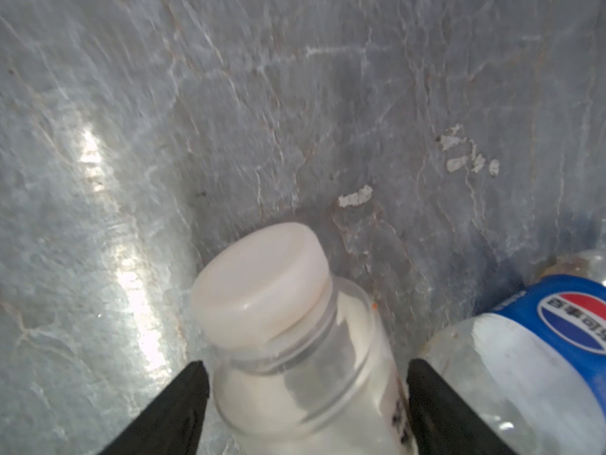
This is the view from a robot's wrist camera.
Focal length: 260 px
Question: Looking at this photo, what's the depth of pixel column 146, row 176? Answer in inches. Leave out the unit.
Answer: 3.6

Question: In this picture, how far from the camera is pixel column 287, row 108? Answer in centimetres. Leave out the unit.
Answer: 9.5

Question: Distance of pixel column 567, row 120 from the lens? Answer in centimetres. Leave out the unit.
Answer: 12.6

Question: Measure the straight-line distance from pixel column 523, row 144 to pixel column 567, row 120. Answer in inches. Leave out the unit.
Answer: 1.0

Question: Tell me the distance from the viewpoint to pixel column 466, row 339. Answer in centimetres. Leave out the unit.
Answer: 11.7

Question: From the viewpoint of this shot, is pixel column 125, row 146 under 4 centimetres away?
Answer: no

